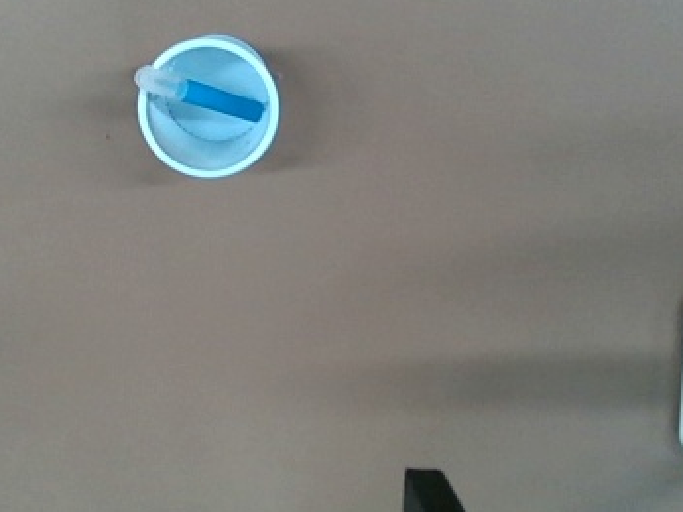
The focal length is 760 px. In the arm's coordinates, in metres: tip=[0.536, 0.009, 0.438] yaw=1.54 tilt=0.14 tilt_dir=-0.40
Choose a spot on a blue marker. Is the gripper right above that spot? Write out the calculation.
Blue marker: at (213, 99)
Spot straight below the gripper: (241, 171)
Error right in the picture ≈ -0.020 m
Error up in the picture ≈ 0.043 m
Picture right, in the arm's axes = (cos(yaw), sin(yaw)) = (cos(1.54), sin(1.54)) = (0.031, 1.000)
Picture up, in the arm's axes = (-sin(yaw), cos(yaw)) = (-1.000, 0.031)
Move = error right × picture right + error up × picture up = -0.020 × (0.031, 1.000) + 0.043 × (-1.000, 0.031) = (-0.044, -0.019) m
Target = tip + move = (0.536, 0.009) + (-0.044, -0.019) = (0.492, -0.010) m
Length of the move = √((-0.044)² + (-0.019)²) = 0.048 m
Lined up (within 0.02 m)? 0.048 ≥ 0.02, so no
